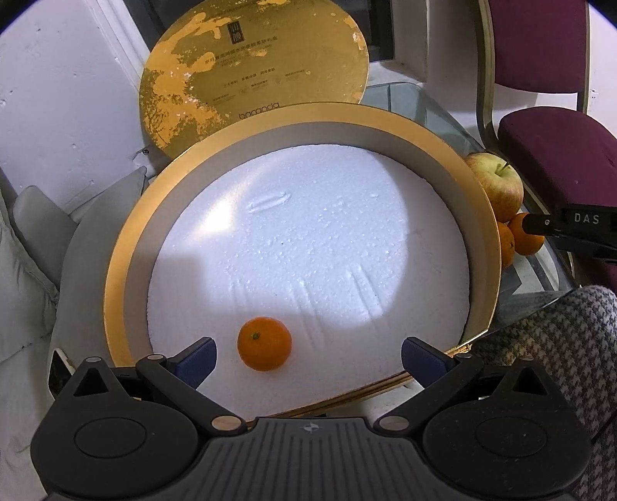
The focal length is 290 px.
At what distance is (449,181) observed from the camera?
244 millimetres

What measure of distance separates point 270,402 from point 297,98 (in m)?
0.359

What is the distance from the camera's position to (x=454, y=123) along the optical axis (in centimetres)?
38.9

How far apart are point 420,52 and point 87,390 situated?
0.636 metres

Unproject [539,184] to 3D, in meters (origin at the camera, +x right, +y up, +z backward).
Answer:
(0.325, 0.124, -0.300)

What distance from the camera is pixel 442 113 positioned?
407 mm

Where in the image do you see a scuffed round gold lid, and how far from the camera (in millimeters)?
(255, 66), 323 millimeters

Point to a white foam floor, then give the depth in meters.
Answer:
[424,231], 0.258 meters

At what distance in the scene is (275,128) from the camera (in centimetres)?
31.8

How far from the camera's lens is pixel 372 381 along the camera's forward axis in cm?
20.7

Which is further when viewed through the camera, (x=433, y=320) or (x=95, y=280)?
(x=95, y=280)

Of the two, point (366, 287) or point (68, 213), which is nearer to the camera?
point (366, 287)

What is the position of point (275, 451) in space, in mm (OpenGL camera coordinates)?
(-8, -37, -51)

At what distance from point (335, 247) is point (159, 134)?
0.311 metres

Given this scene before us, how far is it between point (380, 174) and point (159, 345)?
299mm

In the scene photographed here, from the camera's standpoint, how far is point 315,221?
0.288 metres

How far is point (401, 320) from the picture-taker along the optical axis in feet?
0.737

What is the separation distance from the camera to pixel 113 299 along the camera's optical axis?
0.754ft

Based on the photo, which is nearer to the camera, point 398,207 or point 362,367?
point 362,367
